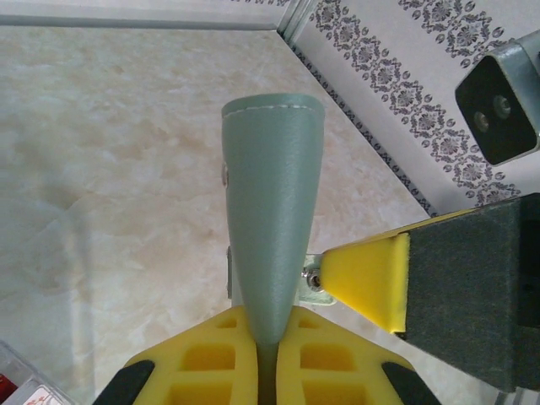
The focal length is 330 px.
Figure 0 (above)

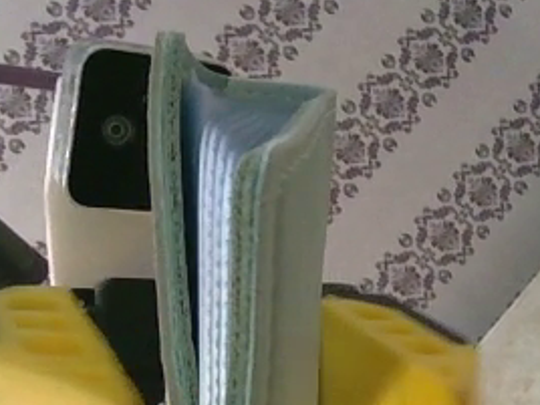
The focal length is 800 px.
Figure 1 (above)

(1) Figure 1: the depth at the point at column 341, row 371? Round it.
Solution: 18 cm
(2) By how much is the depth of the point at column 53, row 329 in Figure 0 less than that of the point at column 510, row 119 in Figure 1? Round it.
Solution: 56 cm
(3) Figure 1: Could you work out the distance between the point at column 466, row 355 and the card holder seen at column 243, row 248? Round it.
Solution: 11 cm
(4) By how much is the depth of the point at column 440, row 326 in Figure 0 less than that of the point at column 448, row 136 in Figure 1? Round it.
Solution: 70 cm
